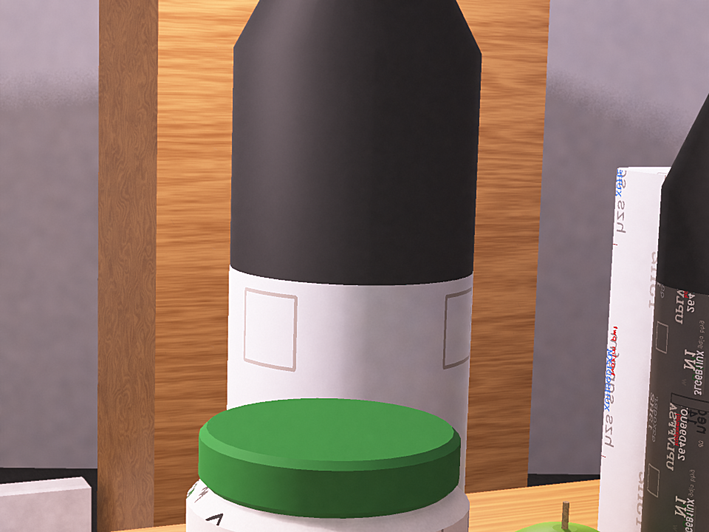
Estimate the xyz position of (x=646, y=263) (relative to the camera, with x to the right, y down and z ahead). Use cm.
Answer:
(12.8, -0.1, 61.1)

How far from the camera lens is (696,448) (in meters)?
0.508

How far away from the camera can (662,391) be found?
1.713 feet

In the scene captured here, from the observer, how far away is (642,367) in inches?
24.26

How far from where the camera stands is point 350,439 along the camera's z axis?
1.217ft

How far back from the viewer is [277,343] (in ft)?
1.548

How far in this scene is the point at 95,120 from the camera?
3306mm

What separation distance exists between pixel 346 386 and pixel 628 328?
0.661 ft

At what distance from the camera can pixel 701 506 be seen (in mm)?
509

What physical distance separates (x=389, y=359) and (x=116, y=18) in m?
1.707

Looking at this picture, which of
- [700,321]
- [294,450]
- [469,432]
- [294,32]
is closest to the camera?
[294,450]

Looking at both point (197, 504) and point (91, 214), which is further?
point (91, 214)

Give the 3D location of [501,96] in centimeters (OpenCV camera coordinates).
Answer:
(22.1, -25.6, 210.3)

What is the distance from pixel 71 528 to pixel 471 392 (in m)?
0.674

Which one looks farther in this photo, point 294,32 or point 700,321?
point 700,321

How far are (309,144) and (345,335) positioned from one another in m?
0.065

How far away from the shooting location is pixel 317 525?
35.0 cm
